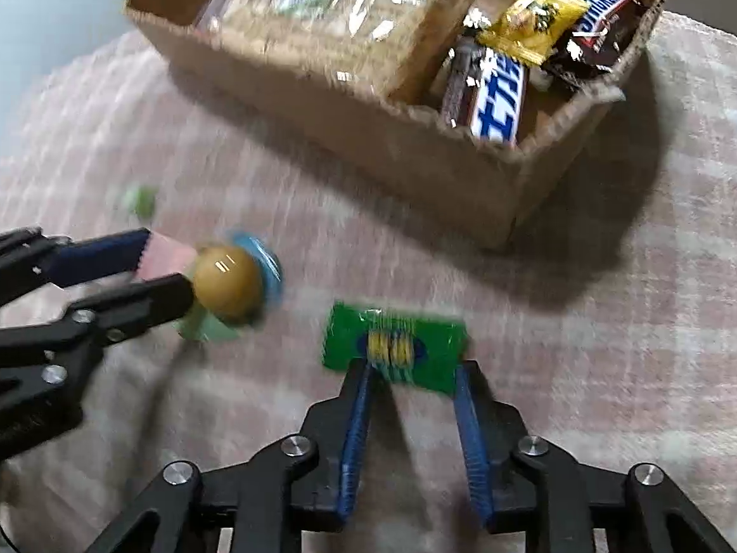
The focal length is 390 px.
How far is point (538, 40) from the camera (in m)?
0.121
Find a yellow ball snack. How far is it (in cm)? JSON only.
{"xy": [527, 30], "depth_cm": 12.1}
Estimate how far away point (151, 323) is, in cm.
11.7
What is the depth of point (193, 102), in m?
0.182
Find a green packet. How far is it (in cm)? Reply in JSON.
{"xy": [418, 351], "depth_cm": 12.5}
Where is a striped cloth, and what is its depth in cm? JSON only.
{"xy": [696, 308], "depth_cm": 11.8}
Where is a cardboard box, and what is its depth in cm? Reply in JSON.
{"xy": [474, 185], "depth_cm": 9.6}
